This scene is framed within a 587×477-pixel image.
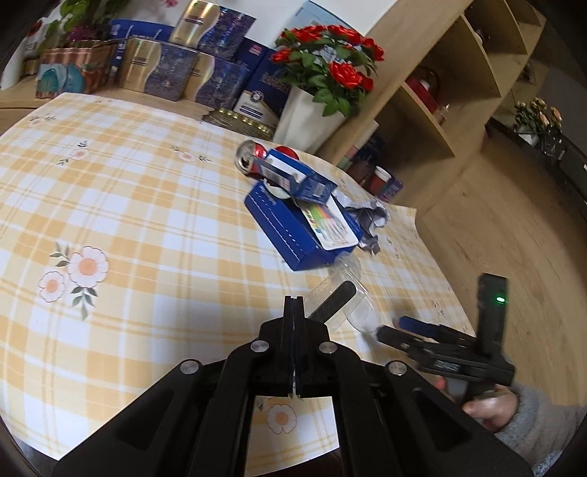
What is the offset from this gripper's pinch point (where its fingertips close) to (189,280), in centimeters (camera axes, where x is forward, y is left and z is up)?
(4.9, 8.8, 0.3)

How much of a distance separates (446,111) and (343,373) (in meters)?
0.92

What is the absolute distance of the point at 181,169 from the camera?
27.0cm

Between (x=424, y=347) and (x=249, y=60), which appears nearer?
(x=424, y=347)

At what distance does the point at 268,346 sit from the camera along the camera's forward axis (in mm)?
77

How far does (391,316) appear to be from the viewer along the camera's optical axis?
0.31m

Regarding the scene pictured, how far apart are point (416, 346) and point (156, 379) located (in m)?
0.22

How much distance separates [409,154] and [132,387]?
1.09m

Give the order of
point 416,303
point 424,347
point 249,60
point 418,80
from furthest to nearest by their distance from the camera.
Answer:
point 418,80 > point 249,60 > point 416,303 > point 424,347

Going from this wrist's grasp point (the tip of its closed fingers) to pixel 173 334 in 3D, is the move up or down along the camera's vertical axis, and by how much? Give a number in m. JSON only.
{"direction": "down", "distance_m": 0.032}

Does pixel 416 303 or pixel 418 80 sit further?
pixel 418 80

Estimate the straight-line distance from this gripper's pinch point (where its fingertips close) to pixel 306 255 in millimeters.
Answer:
119

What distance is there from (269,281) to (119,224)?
16.3 centimetres

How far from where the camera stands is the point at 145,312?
0.14 m

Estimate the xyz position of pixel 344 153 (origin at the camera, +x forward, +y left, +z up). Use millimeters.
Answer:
(589, -147, 254)

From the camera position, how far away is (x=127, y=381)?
3.83 inches

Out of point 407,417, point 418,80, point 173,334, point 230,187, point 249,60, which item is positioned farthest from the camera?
point 418,80

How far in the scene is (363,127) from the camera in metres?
0.54

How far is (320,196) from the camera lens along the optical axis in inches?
12.41

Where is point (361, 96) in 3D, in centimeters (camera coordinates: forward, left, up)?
(47.0, -18.0, 37.8)

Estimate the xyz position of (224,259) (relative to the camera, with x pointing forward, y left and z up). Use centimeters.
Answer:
(21.6, 6.6, -1.6)

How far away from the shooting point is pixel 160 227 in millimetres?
195

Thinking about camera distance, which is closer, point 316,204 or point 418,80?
point 316,204

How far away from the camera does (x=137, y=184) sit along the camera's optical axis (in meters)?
0.21

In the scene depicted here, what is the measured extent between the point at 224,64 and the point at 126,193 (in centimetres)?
56.1

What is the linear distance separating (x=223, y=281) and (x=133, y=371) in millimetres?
116

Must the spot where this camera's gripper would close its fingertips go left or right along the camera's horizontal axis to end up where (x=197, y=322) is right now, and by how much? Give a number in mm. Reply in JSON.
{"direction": "left", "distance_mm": 74}
